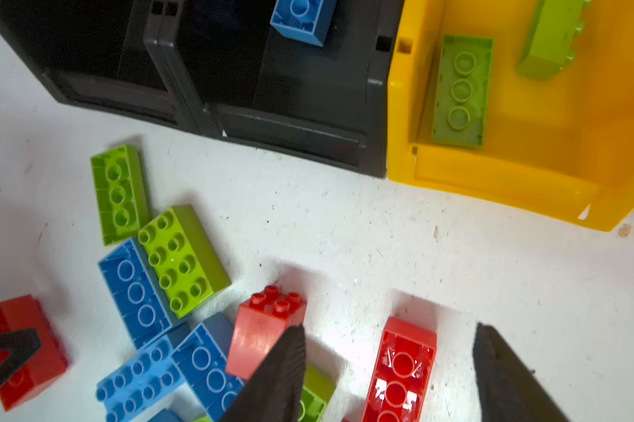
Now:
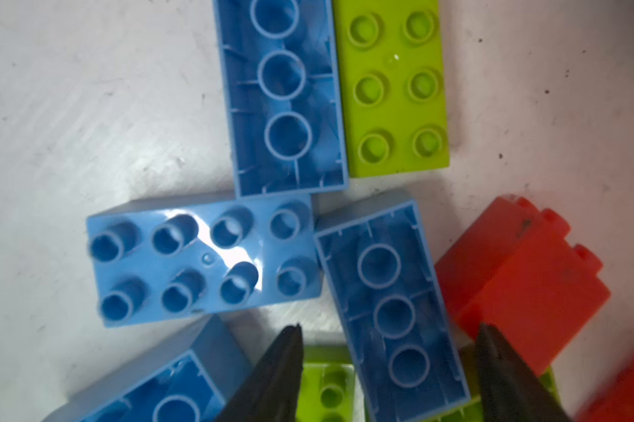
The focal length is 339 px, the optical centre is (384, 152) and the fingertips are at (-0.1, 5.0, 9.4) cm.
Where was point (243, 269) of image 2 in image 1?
[151, 380]
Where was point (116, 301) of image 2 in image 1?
[110, 415]
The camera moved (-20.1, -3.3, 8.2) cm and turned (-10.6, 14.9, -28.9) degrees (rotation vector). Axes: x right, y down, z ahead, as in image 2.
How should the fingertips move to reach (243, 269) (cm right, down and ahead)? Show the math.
In image 1: (151, 380)
Lens distortion: small
With the camera's turn undone = (151, 380) rotated by (10.6, -14.9, 28.9) degrees = (-74, 164)
Disparity in x = -74 − 243 = -317 px
Pixels from centre = -74 − 384 = -458 px
Depth = (focal length × move right − pixels from centre × move ahead) ÷ disparity = (339 × (-20.1) − (-458) × 8.2) ÷ (-317) = (-6813.9 − (-3755.6)) ÷ (-317) = -3058.3 ÷ (-317) = 9.6 cm
Right of the camera ≈ -4.0 cm
Down from the camera ≈ 3.1 cm
Offset = (right, down, depth) − fingertips = (-4.0, 3.1, 9.6) − (-0.1, 5.0, 9.4) = (-3.9, -1.9, 0.2) cm
Is that point where the fingertips would close? maybe
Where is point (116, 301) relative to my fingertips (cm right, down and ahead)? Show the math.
In image 1: (110, 415)
Lens distortion: small
With the camera's turn undone = (110, 415) rotated by (10.6, -14.9, 28.9) degrees = (-152, 179)
Disparity in x = -152 − 116 = -268 px
Pixels from centre = -152 − 384 = -536 px
Depth = (focal length × move right − pixels from centre × move ahead) ÷ disparity = (339 × (-20.1) − (-536) × 8.2) ÷ (-268) = (-6813.9 − (-4395.2)) ÷ (-268) = -2418.7 ÷ (-268) = 9.0 cm
Right of the camera ≈ -7.1 cm
Down from the camera ≈ 3.7 cm
Offset = (right, down, depth) − fingertips = (-7.1, 3.7, 9.0) − (-0.1, 5.0, 9.4) = (-7.0, -1.3, -0.4) cm
Is that point where the fingertips would close? no
